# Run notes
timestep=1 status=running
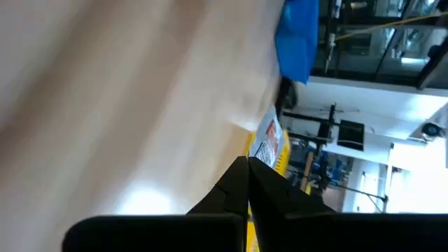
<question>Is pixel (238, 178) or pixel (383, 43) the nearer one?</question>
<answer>pixel (238, 178)</answer>
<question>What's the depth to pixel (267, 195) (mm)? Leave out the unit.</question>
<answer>69</answer>
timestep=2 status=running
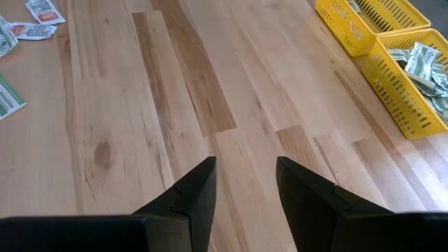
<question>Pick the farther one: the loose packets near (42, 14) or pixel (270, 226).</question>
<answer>loose packets near (42, 14)</answer>
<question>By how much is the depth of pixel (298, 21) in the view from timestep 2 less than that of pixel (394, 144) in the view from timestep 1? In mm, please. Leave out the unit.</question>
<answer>3098</answer>
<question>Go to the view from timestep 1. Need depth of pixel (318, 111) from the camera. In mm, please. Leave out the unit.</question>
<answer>4197</answer>
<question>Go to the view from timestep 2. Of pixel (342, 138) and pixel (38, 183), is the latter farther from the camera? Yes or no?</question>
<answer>no</answer>
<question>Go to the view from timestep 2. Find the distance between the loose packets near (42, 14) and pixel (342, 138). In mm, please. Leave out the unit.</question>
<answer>452</answer>
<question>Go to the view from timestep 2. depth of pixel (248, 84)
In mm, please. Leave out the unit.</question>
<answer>315</answer>
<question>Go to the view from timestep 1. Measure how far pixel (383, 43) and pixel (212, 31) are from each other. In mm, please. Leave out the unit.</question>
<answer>3949</answer>
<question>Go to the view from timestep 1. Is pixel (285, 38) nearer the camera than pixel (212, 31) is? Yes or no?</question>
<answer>no</answer>
